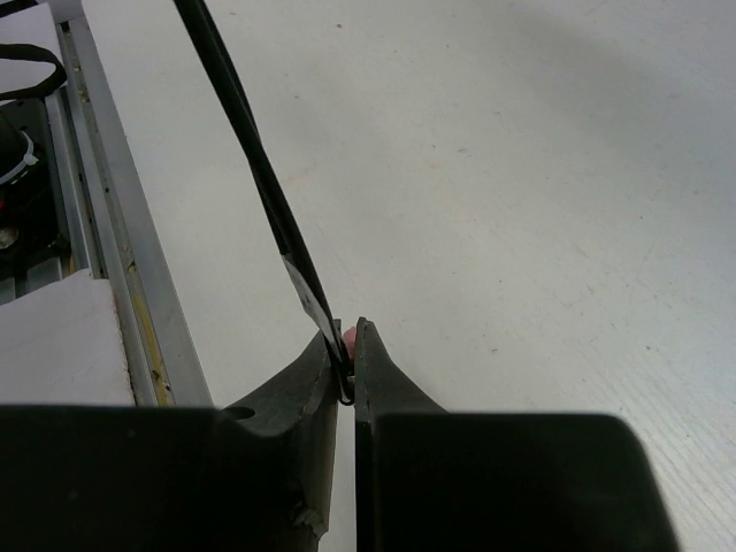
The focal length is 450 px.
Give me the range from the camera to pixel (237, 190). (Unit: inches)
12.1 in
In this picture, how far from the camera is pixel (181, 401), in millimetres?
230 mm
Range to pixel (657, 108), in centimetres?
30.0 cm
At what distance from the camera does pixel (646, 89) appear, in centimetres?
31.2 cm
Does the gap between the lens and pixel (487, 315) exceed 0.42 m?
no
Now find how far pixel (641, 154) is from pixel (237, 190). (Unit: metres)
0.263 m
